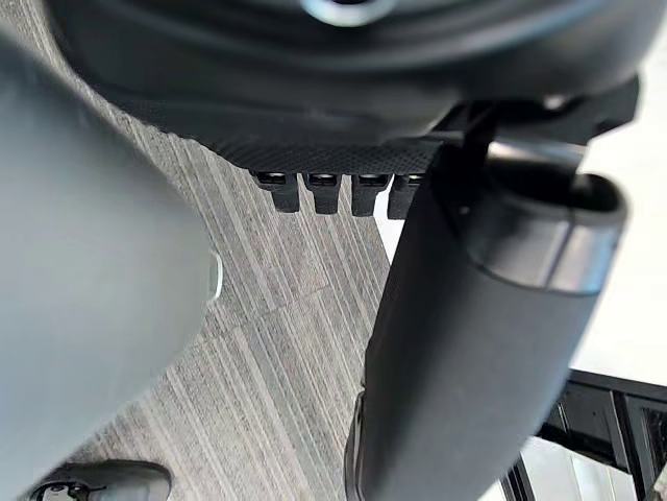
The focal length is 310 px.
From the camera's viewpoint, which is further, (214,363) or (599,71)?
(214,363)

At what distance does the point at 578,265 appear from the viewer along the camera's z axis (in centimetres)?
3.9

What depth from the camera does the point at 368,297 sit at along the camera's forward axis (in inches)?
25.48

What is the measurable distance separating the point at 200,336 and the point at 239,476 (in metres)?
0.24

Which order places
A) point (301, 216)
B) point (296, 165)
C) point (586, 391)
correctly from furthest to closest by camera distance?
point (301, 216), point (586, 391), point (296, 165)

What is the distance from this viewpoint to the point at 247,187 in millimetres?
547

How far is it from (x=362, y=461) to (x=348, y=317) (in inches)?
22.00

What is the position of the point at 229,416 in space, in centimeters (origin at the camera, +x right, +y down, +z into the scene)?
(-19.4, 25.0, 51.2)

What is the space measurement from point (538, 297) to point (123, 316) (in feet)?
0.37

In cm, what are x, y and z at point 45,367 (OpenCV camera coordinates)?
(-7.8, 2.6, 7.9)

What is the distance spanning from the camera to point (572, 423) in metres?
0.44

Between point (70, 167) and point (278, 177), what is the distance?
5.9 centimetres

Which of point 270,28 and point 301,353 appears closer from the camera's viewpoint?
point 270,28

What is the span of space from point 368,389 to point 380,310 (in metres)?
0.02

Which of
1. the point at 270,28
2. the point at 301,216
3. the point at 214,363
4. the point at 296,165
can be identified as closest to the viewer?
the point at 270,28

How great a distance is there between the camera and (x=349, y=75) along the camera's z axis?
43mm

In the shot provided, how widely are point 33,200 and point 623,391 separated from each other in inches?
21.00

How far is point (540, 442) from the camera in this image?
50.2cm

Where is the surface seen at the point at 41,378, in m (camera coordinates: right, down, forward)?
(-0.079, 0.029, 0.079)

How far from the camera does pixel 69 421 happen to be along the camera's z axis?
0.09m

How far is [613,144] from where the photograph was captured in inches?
11.82

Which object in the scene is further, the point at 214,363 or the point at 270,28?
the point at 214,363

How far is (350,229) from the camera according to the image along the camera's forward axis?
0.64 m
